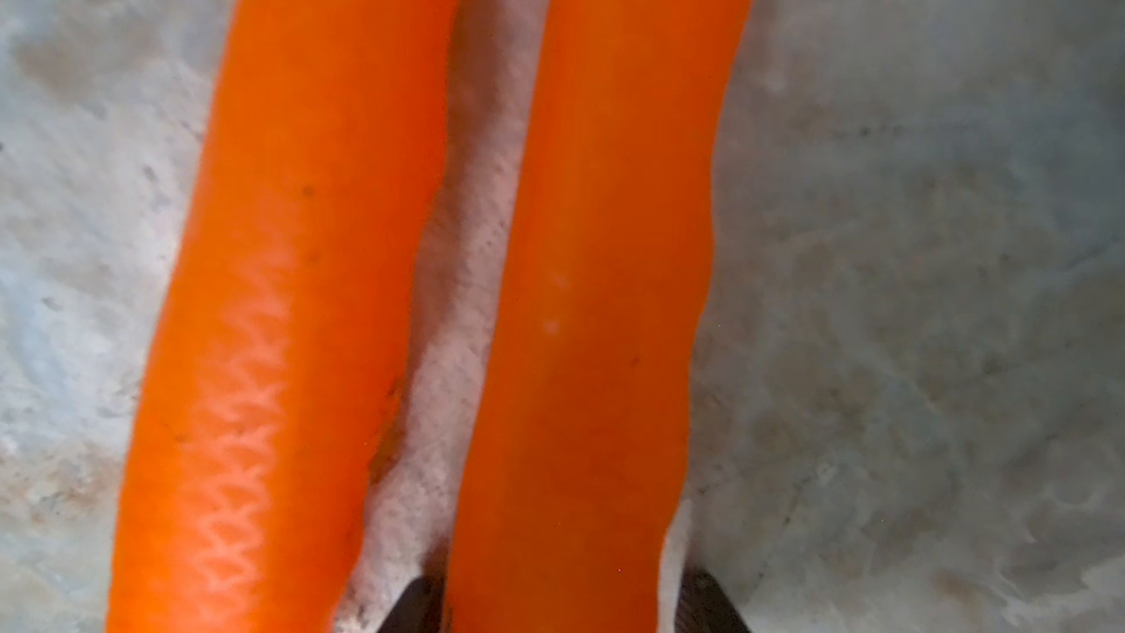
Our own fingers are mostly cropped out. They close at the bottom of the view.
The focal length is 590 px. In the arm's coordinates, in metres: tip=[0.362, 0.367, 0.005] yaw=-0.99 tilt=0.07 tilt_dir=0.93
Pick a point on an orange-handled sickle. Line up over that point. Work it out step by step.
Orange-handled sickle: at (272, 521)
Going straight down, the gripper lands at: (551, 609)
Error right in the image ≈ -0.031 m
Error up in the image ≈ 0.035 m
Image right, in the arm's axes = (cos(yaw), sin(yaw)) = (cos(-0.99), sin(-0.99)) = (0.549, -0.836)
Image up, in the arm's axes = (-sin(yaw), cos(yaw)) = (0.836, 0.549)
Move = error right × image right + error up × image up = -0.031 × (0.549, -0.836) + 0.035 × (0.836, 0.549) = (0.012, 0.045) m
Goal = tip + move = (0.362, 0.367) + (0.012, 0.045) = (0.374, 0.412) m
Distance to move = √(0.012² + 0.045²) = 0.047 m
Already lined up (within 0.02 m)? 0.047 ≥ 0.02, so no
